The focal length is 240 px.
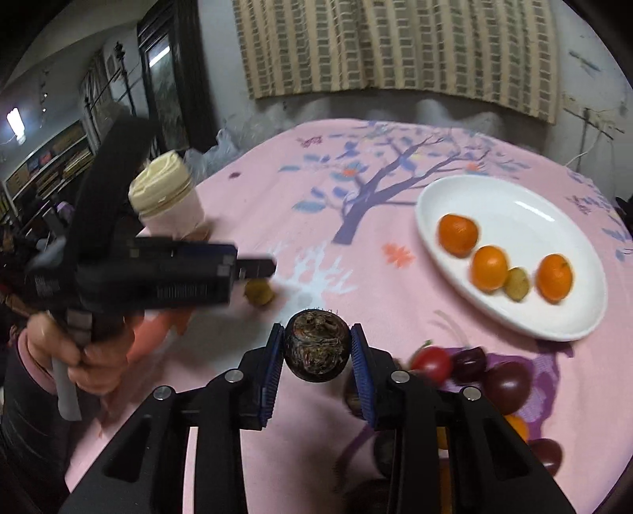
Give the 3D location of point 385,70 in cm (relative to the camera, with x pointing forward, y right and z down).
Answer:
(63.8, 24.3, -71.8)

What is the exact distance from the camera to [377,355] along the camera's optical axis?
90 millimetres

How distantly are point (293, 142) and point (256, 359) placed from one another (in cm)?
53.6

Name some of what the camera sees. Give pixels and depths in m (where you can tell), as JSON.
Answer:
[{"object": "red cherry tomato", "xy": [432, 364], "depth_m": 0.132}, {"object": "white oval plate", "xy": [554, 316]}]

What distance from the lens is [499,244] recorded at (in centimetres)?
21.8

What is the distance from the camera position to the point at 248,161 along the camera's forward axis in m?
0.46

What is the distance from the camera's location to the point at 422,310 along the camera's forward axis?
0.18 meters

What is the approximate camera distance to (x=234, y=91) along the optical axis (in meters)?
1.11

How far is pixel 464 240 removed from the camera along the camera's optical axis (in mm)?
186

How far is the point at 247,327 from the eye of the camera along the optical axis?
198mm

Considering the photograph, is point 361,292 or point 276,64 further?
point 276,64

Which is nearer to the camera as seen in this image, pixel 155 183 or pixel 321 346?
pixel 321 346

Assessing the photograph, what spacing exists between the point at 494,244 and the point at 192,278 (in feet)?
0.93

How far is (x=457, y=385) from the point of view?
0.13 m

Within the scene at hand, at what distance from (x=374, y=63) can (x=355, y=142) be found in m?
0.54

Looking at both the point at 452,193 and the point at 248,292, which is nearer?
the point at 248,292

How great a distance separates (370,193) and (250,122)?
1074 mm

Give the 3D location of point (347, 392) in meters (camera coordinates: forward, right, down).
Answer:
(0.137, 0.018, 0.076)
